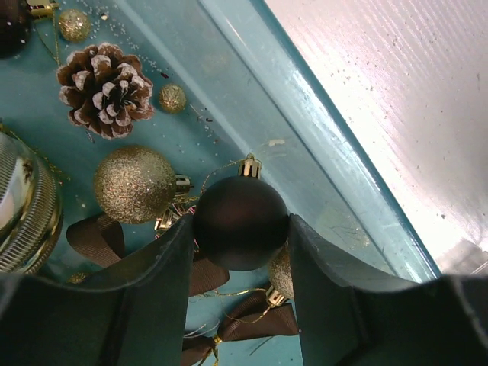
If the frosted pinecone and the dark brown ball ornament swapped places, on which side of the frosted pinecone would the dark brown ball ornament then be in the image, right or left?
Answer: left
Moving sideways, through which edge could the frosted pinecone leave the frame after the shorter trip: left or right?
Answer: left
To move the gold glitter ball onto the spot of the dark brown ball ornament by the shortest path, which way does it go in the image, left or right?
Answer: right
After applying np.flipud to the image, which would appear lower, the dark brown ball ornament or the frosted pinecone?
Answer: the frosted pinecone
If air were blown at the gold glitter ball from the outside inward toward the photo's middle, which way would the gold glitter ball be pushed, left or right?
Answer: right
